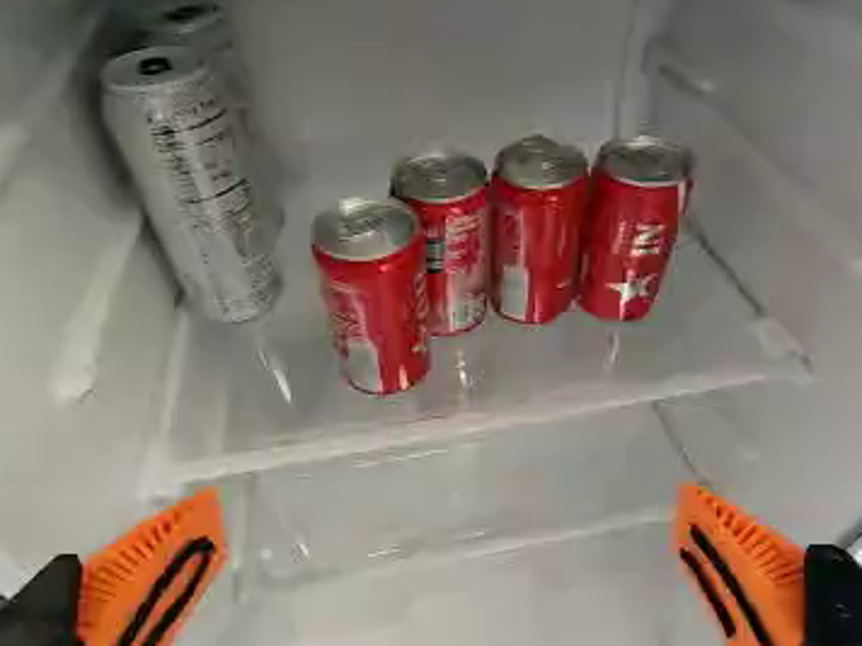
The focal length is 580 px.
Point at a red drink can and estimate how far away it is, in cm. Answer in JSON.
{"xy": [541, 175], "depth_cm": 31.8}
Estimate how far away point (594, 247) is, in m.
0.350
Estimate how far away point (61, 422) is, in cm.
24.7
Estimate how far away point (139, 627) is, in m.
0.136
